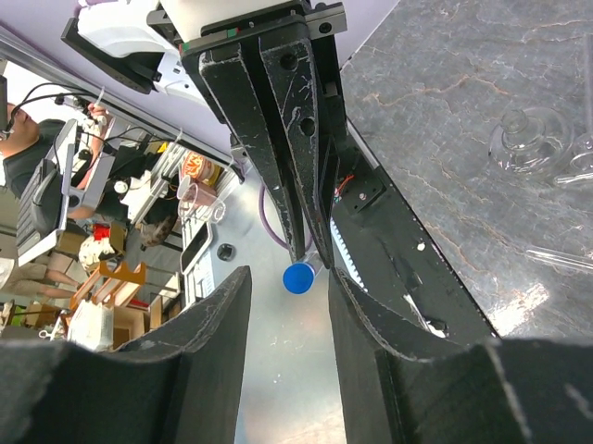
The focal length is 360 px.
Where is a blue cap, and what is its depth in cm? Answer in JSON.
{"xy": [299, 275], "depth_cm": 15.6}
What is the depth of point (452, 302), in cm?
41.9
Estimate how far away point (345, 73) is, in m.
0.737
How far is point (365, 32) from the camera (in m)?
0.742
